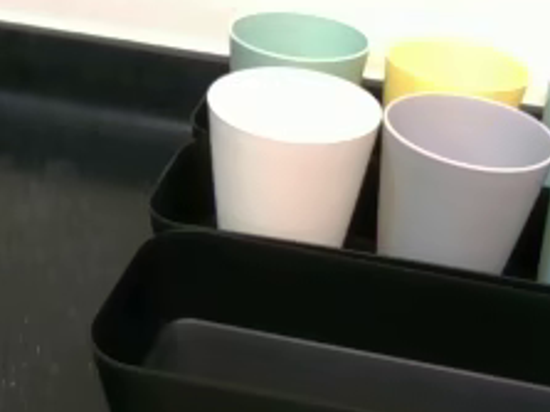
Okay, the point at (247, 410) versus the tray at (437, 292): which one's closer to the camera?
the point at (247, 410)

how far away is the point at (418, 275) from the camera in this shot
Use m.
approximately 0.32 m

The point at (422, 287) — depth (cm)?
approximately 32 cm

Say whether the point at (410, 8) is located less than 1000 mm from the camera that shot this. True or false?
true

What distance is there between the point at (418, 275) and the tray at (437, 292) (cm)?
approximately 1 cm

